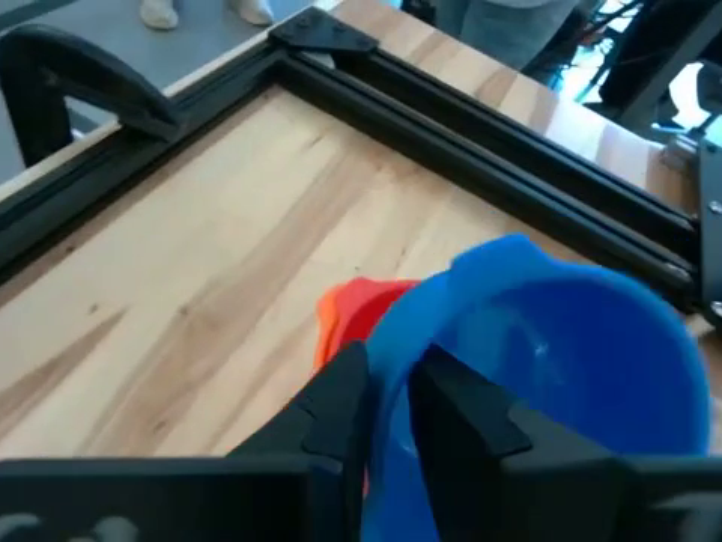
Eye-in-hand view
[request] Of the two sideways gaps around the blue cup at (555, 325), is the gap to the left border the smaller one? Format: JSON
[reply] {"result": "no"}
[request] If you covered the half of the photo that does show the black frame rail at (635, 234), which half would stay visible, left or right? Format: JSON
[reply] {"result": "left"}
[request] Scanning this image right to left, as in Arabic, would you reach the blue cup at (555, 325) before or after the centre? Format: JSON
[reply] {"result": "before"}
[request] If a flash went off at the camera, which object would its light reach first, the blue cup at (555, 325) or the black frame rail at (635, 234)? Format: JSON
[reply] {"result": "the blue cup"}
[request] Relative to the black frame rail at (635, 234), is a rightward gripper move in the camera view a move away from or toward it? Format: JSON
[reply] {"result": "toward"}
